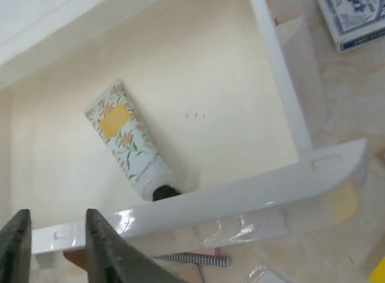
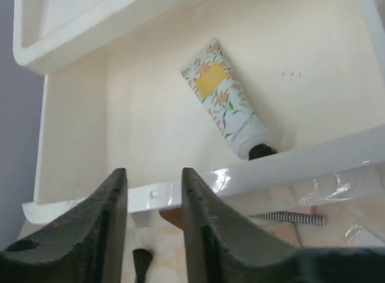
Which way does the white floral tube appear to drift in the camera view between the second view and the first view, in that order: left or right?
Left
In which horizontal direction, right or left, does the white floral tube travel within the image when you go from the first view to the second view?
Right
